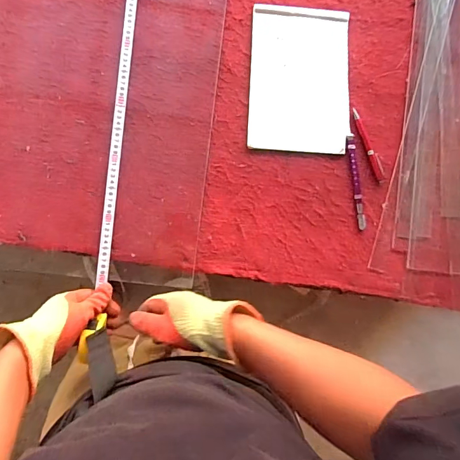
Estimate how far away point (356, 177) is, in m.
0.66
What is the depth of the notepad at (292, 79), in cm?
66.5
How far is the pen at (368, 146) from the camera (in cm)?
67.4
